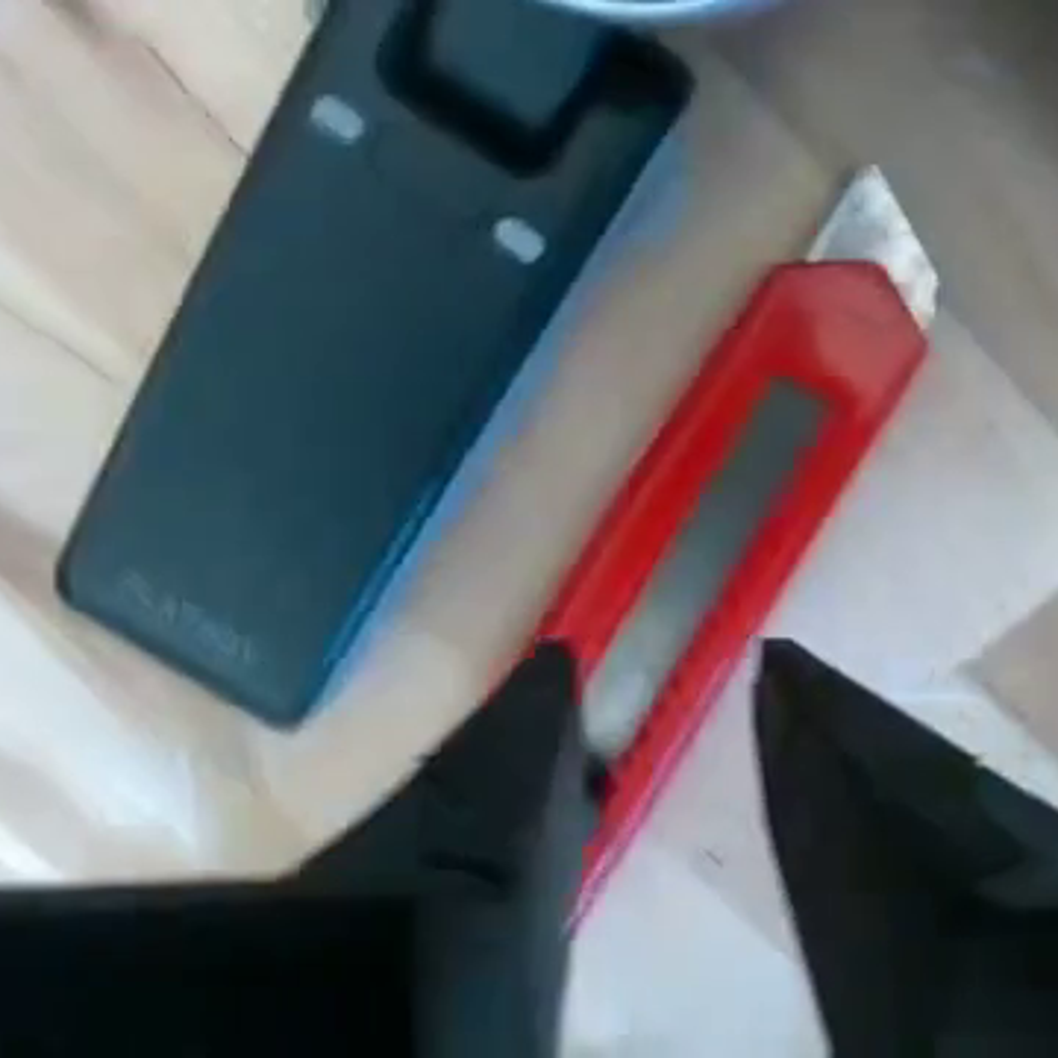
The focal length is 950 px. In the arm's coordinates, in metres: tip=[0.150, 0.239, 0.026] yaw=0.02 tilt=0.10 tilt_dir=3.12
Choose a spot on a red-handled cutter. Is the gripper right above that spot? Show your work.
Red-handled cutter: pixel (727, 498)
Spot straight below the gripper: (700, 593)
Gap right in the picture ≈ 0.003 m
Gap up in the picture ≈ 0.015 m
Picture right, in the arm's axes = (cos(yaw), sin(yaw)) = (cos(0.02), sin(0.02)) = (1.000, 0.020)
Picture up, in the arm's axes = (-sin(yaw), cos(yaw)) = (-0.020, 1.000)
Move = gap right × picture right + gap up × picture up = 0.003 × (1.000, 0.020) + 0.015 × (-0.020, 1.000) = (0.003, 0.015) m
Target = tip + move = (0.150, 0.239) + (0.003, 0.015) = (0.153, 0.254) m
Distance to move = √(0.003² + 0.015²) = 0.015 m
Lined up (within 0.02 m)? 0.015 < 0.02, so yes
